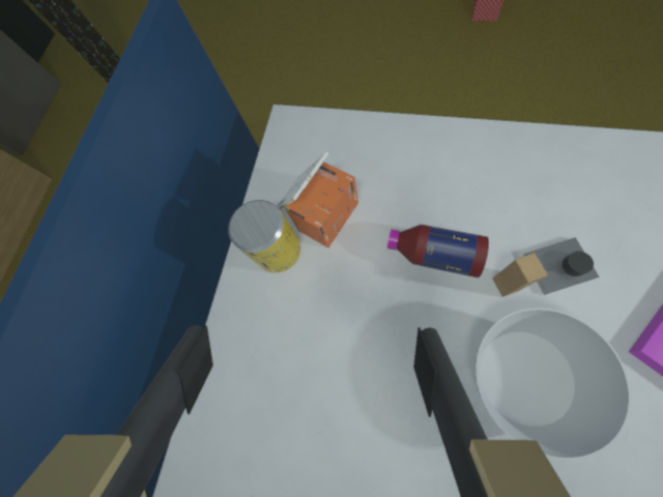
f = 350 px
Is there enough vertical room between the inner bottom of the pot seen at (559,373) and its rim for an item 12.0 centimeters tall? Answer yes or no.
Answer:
No
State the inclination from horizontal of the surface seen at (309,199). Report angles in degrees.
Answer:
0
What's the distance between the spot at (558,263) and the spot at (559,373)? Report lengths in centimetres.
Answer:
14.4
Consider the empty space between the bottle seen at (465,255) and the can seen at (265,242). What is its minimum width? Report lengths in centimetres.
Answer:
13.2
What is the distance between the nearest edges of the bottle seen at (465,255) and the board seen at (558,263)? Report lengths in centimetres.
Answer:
5.9
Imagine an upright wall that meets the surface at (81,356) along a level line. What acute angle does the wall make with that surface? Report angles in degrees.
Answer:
0
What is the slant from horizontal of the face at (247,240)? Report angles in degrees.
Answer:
0
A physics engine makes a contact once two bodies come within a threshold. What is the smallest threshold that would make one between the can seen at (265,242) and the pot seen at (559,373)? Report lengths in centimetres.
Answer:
26.8
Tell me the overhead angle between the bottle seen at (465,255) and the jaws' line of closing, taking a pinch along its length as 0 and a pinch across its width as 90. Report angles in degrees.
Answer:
15
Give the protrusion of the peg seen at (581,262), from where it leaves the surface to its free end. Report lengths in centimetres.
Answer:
1.8
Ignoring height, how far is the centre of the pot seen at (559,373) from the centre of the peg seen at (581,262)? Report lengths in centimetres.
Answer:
16.5
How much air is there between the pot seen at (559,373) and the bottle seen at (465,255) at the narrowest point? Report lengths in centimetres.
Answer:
6.4
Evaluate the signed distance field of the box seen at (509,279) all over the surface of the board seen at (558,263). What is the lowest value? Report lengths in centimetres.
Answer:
2.9
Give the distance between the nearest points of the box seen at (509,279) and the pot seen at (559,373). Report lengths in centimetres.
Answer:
2.7
